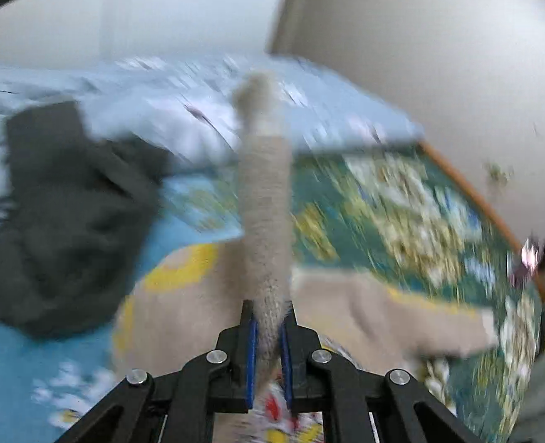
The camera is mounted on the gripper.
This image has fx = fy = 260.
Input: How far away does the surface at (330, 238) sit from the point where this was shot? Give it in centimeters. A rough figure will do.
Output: 42cm
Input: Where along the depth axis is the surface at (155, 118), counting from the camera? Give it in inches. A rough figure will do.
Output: 15in
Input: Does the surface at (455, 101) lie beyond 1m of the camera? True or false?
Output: true
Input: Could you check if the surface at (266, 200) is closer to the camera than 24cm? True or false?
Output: true
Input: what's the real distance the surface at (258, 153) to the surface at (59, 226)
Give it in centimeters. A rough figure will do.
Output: 29cm
